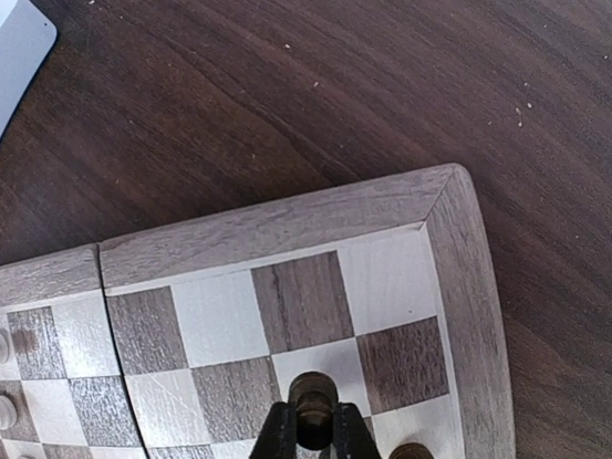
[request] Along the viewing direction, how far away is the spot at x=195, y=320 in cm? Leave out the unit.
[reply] 12.6
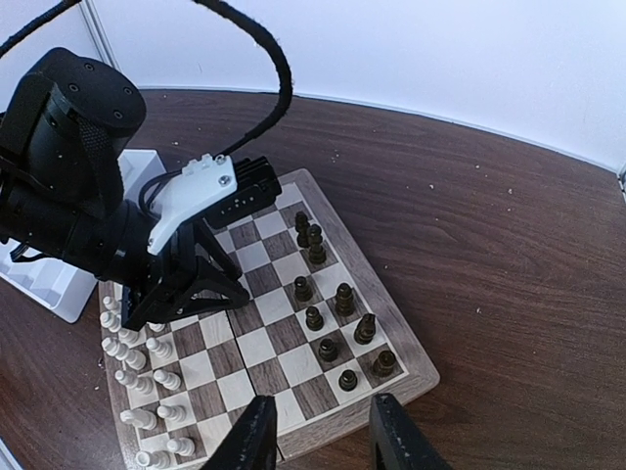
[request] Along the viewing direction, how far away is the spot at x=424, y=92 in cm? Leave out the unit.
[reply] 50.1
